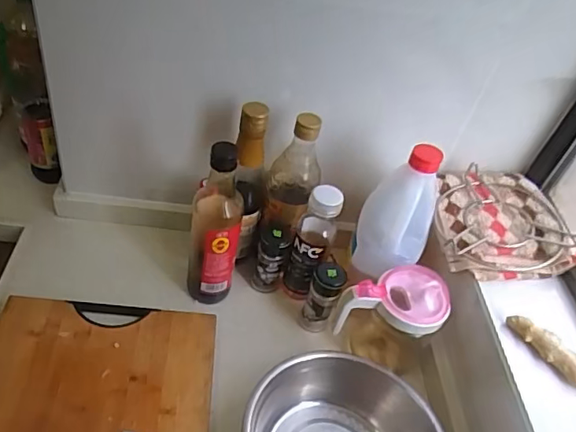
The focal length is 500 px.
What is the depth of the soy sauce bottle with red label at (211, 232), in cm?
65.6
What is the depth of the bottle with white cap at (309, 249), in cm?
69.1
